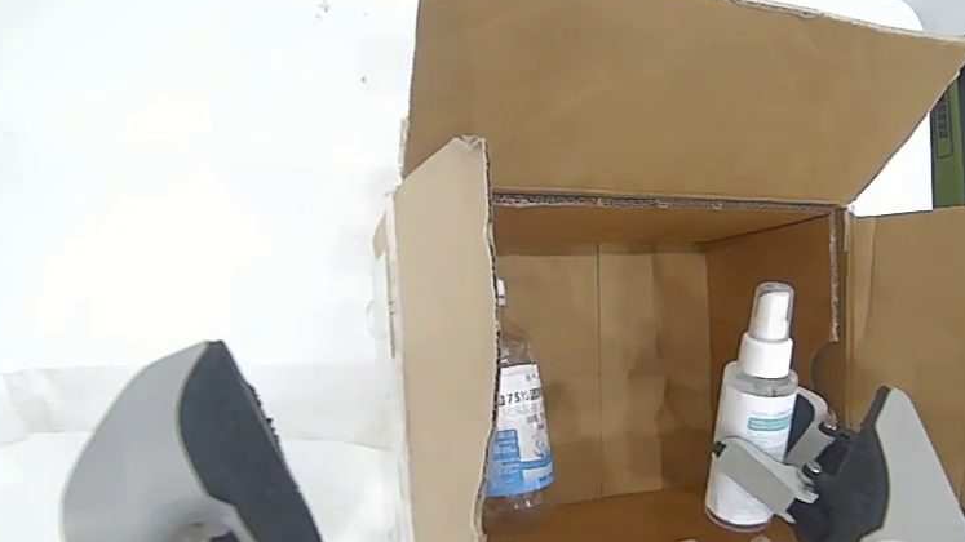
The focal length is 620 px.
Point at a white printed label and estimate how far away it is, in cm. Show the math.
Position in the image: (521, 456)
Edge pixels: (519, 365), (519, 493)
Span in the image = 493 - 365 = 128 px
True span ≈ 9.2 cm
Distance from the camera = focal length · true span / span in the image = 620 · 9.2 / 128 = 44.6 cm
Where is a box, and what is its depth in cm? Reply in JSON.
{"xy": [629, 147], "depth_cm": 32.8}
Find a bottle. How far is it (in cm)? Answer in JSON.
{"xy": [756, 389], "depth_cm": 33.4}
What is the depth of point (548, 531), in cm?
46.1
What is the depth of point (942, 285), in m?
0.399
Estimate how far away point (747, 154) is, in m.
0.356
